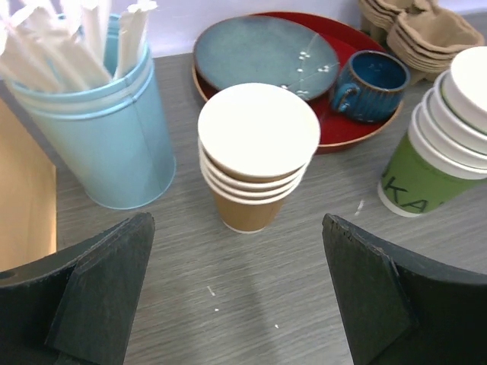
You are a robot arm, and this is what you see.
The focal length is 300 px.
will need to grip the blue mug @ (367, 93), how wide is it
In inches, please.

Probably around 3 inches.

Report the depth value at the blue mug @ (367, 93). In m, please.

It's about 0.36 metres away.

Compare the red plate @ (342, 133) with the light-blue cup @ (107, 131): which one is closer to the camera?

Looks like the light-blue cup.

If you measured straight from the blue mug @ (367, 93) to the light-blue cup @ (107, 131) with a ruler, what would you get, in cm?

About 29 centimetres apart.

